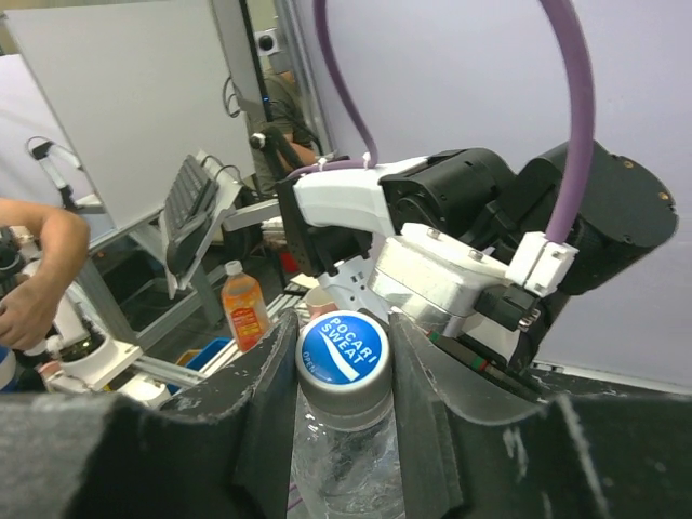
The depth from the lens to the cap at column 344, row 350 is 12 centimeters.
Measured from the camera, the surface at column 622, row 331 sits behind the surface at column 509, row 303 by 52 centimeters.
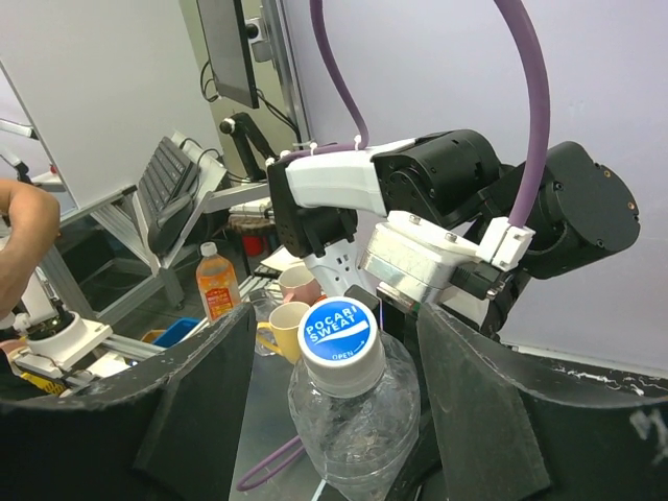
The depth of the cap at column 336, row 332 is 14 centimeters.
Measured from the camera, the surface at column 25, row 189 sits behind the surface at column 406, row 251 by 69 centimeters.
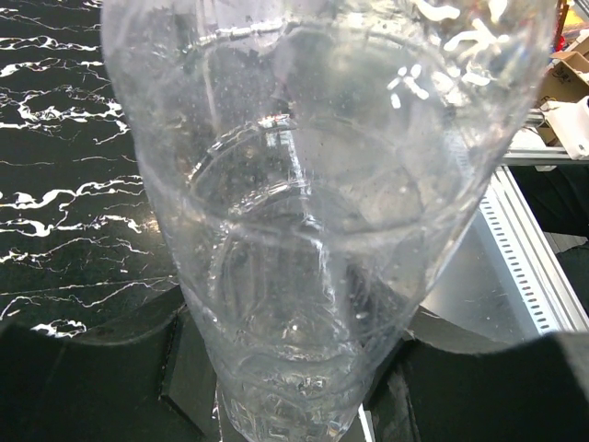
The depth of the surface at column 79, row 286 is 41 centimeters.
